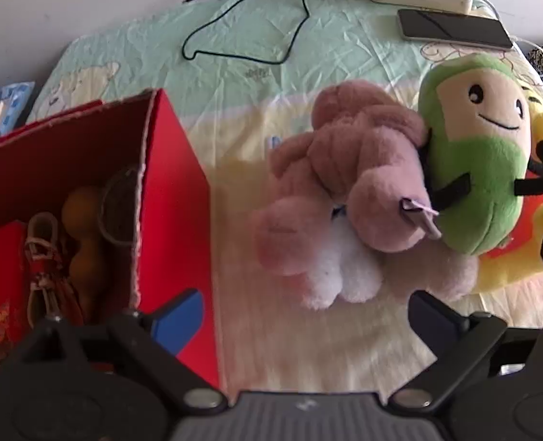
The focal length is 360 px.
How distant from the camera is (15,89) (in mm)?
563

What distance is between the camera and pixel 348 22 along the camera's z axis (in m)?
0.489

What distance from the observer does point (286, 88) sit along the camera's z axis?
1.434 ft

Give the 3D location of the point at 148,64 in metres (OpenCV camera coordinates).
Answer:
(-0.211, -0.256, 0.538)

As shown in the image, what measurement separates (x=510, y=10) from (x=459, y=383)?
28.52 inches

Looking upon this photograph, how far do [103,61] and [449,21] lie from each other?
2.017ft

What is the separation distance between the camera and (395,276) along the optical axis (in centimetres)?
25.6

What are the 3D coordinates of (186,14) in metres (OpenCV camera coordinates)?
(-0.176, -0.398, 0.606)

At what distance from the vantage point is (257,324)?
0.302 metres

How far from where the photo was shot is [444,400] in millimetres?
59

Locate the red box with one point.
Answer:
[176, 195]

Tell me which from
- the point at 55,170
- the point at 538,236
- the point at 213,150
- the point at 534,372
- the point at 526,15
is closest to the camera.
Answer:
the point at 534,372

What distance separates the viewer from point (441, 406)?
0.058 m

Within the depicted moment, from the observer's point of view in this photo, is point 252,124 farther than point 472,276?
Yes

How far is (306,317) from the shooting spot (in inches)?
11.67

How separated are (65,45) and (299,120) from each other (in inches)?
30.76

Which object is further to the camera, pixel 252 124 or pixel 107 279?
pixel 252 124

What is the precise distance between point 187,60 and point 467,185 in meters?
0.468
